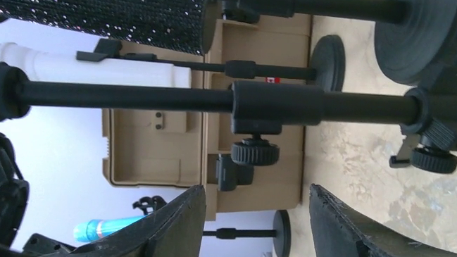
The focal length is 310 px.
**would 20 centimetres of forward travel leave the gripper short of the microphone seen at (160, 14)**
No.

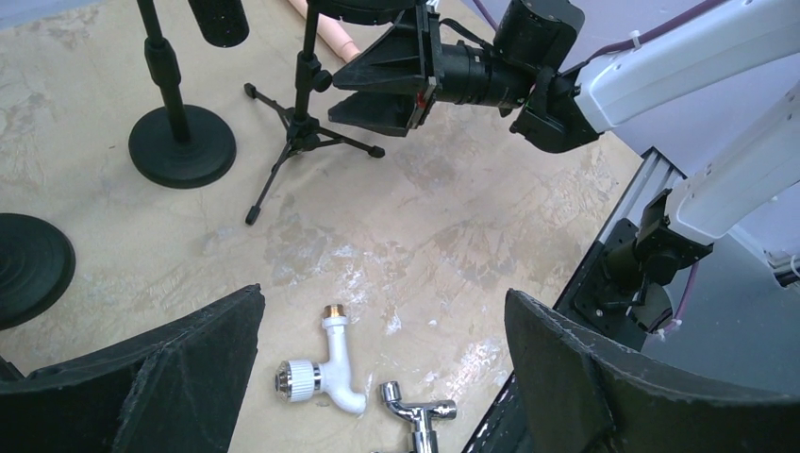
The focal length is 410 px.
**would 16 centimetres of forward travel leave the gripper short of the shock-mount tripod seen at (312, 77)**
Yes.

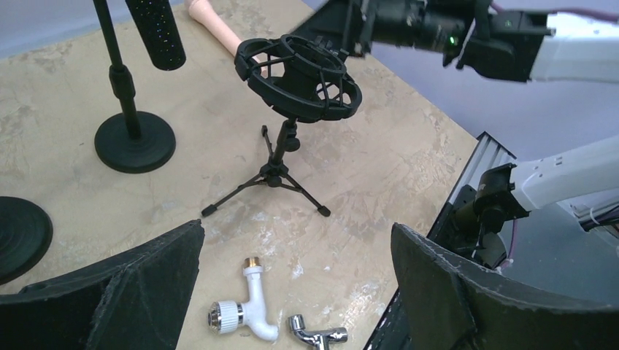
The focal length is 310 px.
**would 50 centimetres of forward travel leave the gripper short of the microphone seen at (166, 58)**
No.

